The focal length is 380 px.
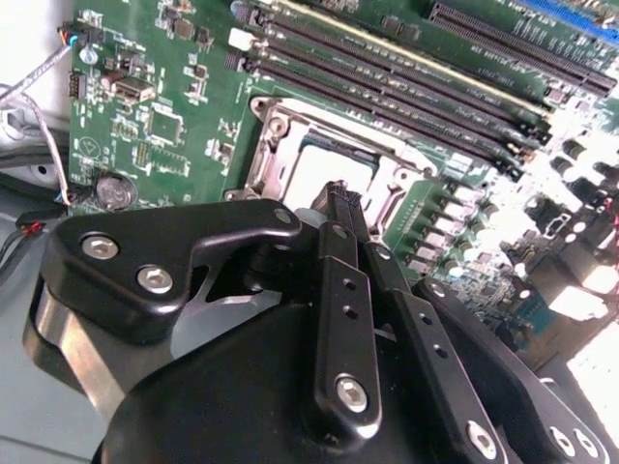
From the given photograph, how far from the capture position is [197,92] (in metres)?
0.193

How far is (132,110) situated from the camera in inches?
7.92

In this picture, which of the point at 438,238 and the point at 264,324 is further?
the point at 438,238

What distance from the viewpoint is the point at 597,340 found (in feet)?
0.670

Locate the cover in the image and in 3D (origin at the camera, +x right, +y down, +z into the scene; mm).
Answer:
(273, 145), at (-18, -44, 199)

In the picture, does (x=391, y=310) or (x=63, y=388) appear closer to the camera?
(x=391, y=310)

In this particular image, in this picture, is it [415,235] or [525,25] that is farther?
[415,235]

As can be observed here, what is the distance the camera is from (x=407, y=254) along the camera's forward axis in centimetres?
23.2

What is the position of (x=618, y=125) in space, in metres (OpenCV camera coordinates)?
(0.151, -0.051, 0.184)

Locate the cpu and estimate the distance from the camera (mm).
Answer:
(329,167), 199 mm

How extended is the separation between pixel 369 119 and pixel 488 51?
2.38 inches

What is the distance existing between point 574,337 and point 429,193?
0.118 metres

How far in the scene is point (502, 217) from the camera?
20.7 centimetres

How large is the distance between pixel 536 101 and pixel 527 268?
10.1 centimetres

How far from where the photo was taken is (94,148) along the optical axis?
214 mm

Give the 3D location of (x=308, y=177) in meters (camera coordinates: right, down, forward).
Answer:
(0.000, -0.028, 0.203)

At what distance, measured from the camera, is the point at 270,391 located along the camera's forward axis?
0.066 meters

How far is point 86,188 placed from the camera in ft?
0.742

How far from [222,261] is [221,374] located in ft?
0.123
